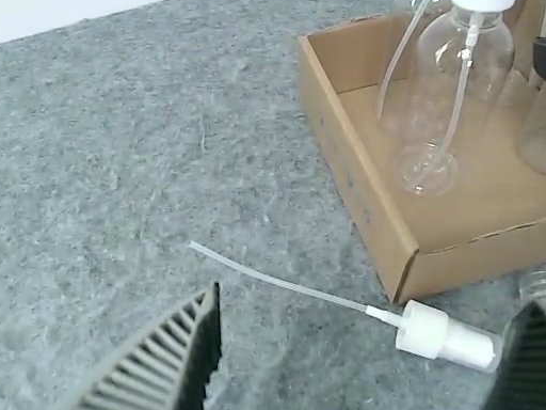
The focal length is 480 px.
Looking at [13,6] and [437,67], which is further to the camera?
[13,6]

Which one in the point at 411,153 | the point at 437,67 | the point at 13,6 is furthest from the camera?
the point at 13,6

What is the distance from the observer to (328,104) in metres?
0.26

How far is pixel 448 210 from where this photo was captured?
0.895ft

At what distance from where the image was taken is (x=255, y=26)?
0.39 metres

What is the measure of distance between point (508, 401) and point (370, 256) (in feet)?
0.56

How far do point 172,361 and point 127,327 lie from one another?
16.3cm

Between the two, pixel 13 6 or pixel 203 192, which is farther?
pixel 13 6

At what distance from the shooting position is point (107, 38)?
1.298 ft

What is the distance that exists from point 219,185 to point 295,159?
0.167 feet

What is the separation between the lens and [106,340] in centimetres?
24.2

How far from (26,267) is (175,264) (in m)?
0.09

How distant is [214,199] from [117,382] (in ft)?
0.67

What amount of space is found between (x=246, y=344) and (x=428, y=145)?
0.14 metres

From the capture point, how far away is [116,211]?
29.0cm

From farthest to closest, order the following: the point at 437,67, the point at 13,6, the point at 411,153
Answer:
the point at 13,6 > the point at 411,153 > the point at 437,67

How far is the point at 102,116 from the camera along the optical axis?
1.119ft

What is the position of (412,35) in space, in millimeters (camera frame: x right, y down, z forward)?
(73, -88, 255)

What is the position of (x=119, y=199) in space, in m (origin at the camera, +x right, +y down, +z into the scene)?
(-0.094, -0.004, 0.295)

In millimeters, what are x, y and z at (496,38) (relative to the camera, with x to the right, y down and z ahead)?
(95, -70, 207)

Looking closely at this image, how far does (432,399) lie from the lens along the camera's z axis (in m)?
0.21

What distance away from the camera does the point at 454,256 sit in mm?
209

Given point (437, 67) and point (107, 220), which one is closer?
point (437, 67)
